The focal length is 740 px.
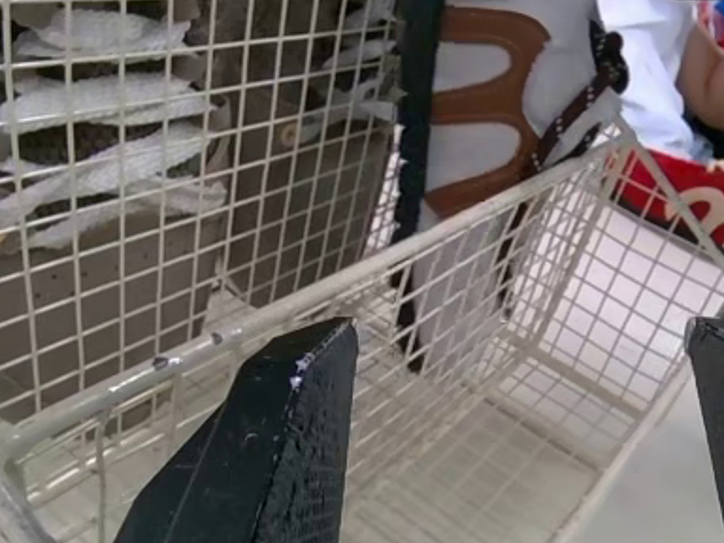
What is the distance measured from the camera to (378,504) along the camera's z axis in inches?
11.30

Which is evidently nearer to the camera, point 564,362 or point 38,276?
point 38,276

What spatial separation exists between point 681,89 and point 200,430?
127.5 cm

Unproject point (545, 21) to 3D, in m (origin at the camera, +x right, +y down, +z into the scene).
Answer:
(0.050, -0.068, 0.199)

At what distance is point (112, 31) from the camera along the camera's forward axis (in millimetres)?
182

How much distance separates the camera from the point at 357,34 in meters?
0.241

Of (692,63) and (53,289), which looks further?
(692,63)

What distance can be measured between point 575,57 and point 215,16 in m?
0.098

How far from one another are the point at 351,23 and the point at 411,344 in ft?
0.334

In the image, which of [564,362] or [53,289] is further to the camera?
[564,362]

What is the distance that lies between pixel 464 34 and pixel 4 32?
110 millimetres

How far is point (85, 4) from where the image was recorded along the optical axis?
17.5cm

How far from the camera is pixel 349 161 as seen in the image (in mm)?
272

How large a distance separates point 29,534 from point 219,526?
48 millimetres

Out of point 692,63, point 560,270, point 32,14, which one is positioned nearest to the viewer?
point 32,14

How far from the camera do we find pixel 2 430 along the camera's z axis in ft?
0.322

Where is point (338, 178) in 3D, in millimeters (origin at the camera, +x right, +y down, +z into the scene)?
(-8, -34, 273)

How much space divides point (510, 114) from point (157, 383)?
0.142 meters

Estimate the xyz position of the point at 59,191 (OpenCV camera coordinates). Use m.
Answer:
(-0.074, -0.020, 0.194)

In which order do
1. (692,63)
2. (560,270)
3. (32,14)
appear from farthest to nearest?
(692,63), (560,270), (32,14)

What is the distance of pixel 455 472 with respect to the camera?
1.008ft

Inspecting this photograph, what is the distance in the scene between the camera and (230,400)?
76 mm

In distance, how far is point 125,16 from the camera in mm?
181
